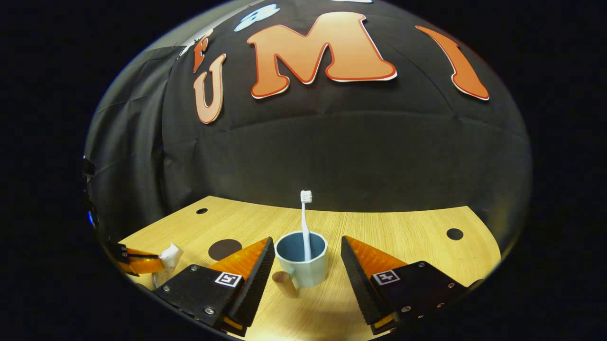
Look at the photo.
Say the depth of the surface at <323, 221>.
42.1 cm
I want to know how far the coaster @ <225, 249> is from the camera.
31.3 cm
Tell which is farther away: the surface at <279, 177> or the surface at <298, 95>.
The surface at <279, 177>
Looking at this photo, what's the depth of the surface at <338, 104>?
29.5 cm
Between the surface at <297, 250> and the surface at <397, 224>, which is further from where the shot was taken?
The surface at <397, 224>
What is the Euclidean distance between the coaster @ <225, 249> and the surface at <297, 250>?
22.1 cm
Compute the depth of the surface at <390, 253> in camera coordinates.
24.8 cm
